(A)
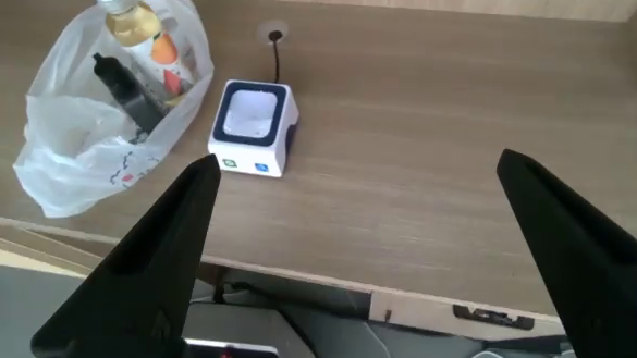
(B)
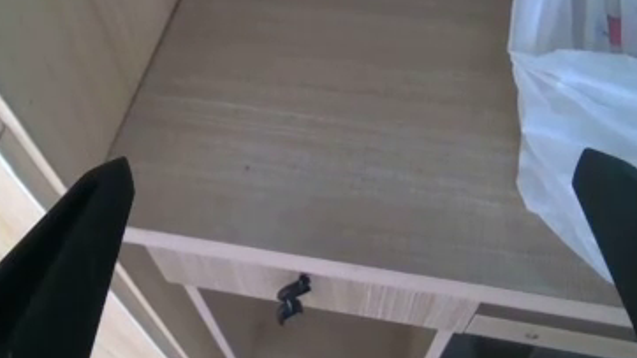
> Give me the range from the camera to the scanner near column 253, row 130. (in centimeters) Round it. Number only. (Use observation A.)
46
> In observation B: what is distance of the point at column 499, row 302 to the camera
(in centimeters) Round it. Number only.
42
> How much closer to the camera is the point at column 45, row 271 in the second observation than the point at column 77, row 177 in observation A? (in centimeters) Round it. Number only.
36
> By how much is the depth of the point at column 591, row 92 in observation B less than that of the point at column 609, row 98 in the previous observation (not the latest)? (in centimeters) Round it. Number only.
11
